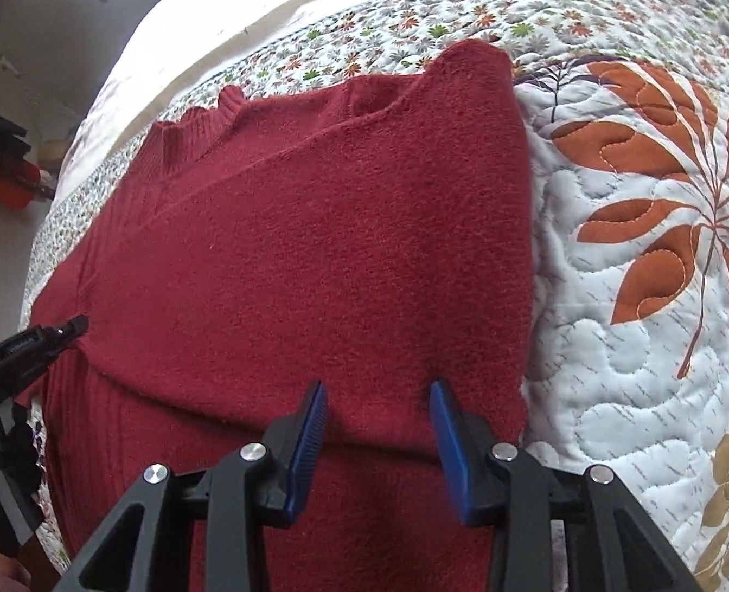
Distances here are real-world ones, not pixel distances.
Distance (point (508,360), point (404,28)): 22.9cm
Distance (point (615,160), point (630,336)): 6.8cm
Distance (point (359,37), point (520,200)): 19.9cm
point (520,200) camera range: 10.5cm
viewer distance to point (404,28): 18.1cm
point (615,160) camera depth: 9.5cm
